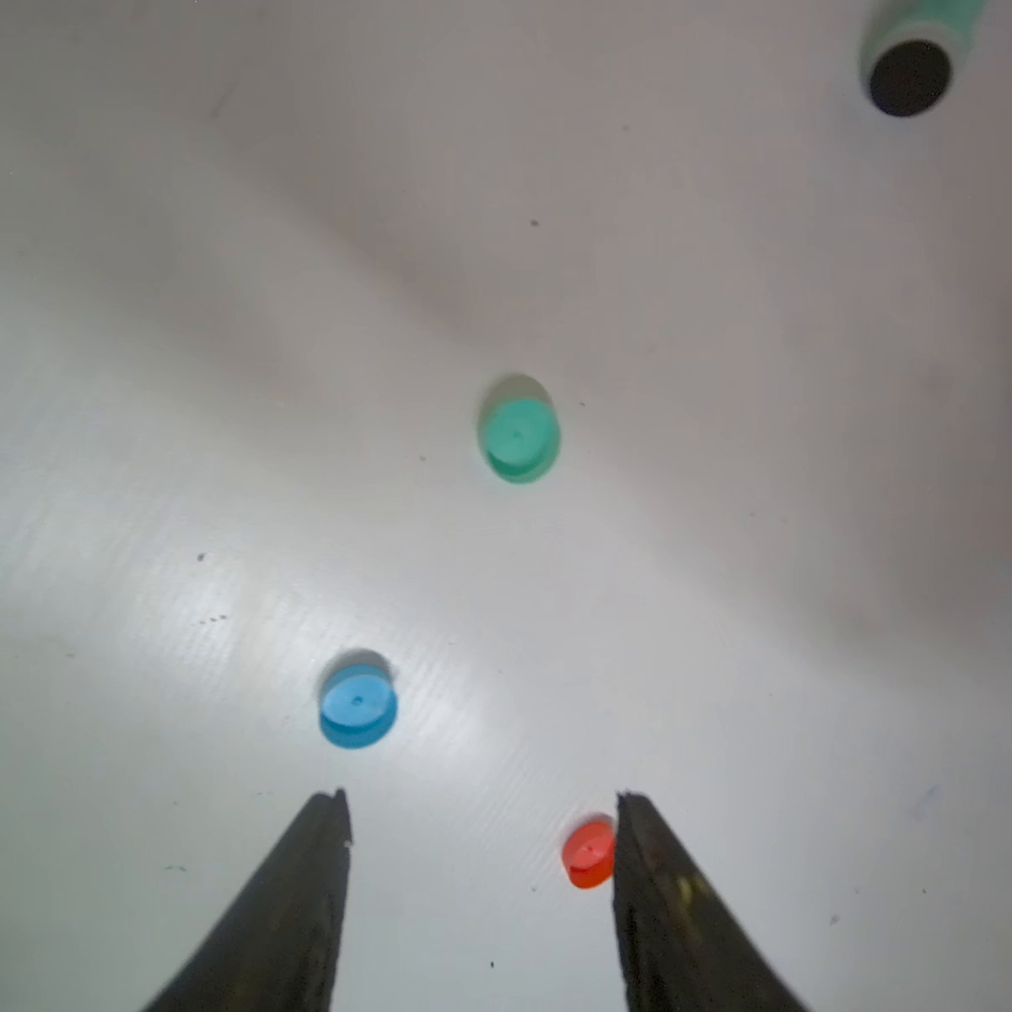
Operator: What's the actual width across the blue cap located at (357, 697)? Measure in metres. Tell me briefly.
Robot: To grasp the blue cap located at (357, 697), the gripper must open about 0.025 m.
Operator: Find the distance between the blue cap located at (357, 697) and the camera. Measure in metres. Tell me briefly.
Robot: The distance from the camera to the blue cap located at (357, 697) is 0.192 m.
